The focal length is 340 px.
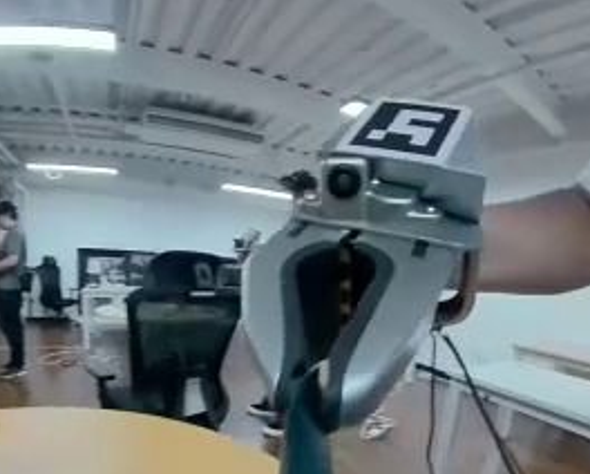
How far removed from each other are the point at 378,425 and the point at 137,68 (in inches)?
140.03

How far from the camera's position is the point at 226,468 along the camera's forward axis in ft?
1.563

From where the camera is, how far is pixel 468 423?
243.2 cm

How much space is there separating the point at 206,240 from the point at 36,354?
9.574 feet

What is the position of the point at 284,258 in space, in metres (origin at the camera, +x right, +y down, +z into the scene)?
(-0.005, 0.010, 0.159)

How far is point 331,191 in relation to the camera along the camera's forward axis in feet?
0.587

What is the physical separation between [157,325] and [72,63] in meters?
2.605

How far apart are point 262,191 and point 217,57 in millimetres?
2653

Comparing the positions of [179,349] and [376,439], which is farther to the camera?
[376,439]

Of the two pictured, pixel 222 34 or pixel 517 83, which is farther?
pixel 222 34

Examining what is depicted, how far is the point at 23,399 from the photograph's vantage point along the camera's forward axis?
199.5cm

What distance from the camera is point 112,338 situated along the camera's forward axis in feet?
12.506

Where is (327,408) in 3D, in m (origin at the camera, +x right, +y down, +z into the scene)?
(0.010, 0.051, 0.093)

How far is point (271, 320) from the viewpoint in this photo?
0.123 meters

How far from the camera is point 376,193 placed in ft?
0.564

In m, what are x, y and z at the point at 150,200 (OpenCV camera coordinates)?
(-2.185, -0.629, 5.027)

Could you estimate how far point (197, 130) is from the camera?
3.794 metres

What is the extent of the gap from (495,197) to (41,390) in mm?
4905

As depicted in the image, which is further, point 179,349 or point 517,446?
point 517,446

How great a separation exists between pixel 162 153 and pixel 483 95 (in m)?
4.178

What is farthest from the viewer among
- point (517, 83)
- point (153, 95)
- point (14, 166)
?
point (14, 166)

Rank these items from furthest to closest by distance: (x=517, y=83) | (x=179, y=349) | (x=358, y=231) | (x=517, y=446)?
1. (x=517, y=83)
2. (x=517, y=446)
3. (x=179, y=349)
4. (x=358, y=231)

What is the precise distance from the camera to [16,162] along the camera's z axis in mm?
4255
